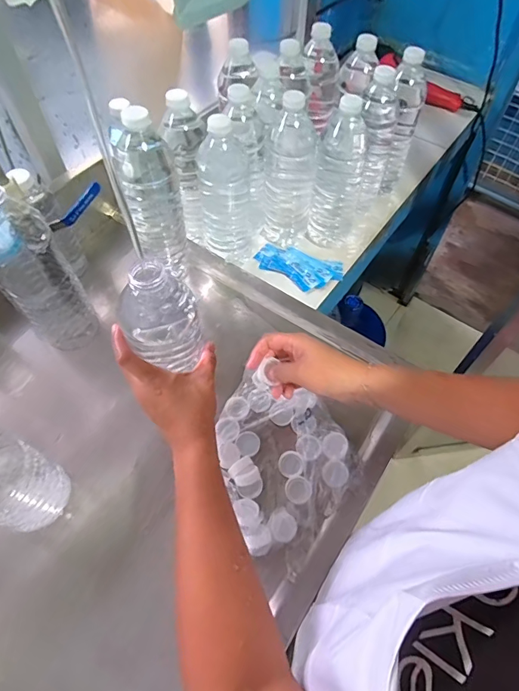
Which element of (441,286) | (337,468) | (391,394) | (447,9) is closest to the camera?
(391,394)

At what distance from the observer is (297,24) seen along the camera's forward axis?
1.019 meters

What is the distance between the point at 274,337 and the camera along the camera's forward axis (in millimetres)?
474

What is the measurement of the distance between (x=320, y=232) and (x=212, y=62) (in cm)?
48.0

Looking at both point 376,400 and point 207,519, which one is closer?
point 207,519

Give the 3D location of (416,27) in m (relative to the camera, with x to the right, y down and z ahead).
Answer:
(0.397, -0.805, 1.043)

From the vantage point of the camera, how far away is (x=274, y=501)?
49.6 cm

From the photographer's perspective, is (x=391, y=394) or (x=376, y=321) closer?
(x=391, y=394)

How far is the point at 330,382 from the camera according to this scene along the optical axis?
43.5 cm

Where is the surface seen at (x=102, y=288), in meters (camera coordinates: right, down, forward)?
(-0.263, -0.096, 0.717)

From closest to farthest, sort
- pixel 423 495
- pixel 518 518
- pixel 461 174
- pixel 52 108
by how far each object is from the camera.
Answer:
1. pixel 518 518
2. pixel 423 495
3. pixel 52 108
4. pixel 461 174

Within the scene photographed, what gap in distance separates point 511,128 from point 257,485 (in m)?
2.033

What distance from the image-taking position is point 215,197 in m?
0.662

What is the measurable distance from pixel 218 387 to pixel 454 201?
1.040m

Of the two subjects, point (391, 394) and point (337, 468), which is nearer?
point (391, 394)

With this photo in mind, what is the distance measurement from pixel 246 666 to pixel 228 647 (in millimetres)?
17

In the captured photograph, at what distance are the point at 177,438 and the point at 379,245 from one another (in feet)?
1.895

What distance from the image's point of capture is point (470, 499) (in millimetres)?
288

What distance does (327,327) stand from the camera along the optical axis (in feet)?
2.062

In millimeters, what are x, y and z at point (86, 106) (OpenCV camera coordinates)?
(-266, -370, 659)

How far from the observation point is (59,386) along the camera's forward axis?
31.19 inches

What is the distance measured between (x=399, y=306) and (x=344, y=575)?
149.5 cm

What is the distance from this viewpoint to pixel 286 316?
25.36 inches
